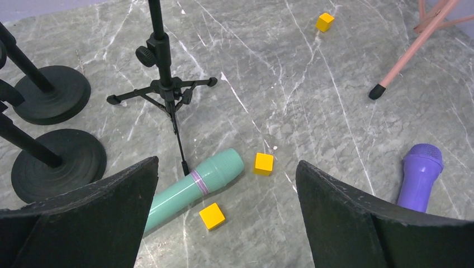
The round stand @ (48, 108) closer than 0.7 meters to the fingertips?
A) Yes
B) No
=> A
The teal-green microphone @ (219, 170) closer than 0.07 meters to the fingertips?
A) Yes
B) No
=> B
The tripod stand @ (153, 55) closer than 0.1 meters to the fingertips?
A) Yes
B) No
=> B
